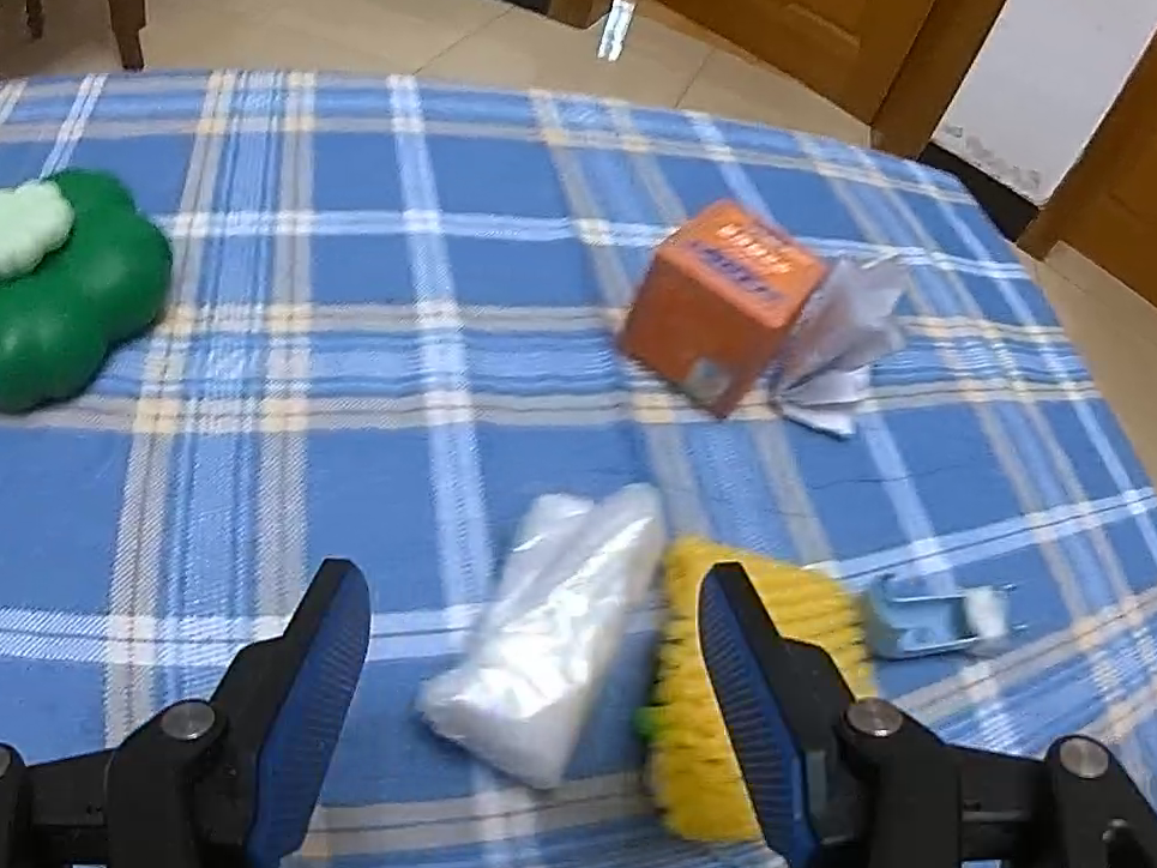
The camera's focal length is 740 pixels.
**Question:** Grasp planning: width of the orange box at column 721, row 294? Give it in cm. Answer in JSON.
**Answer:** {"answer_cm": 4.5}

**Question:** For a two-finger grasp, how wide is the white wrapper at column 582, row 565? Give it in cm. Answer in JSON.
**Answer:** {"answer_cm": 3.0}

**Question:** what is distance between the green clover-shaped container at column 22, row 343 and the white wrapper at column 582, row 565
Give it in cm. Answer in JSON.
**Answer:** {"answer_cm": 16.1}

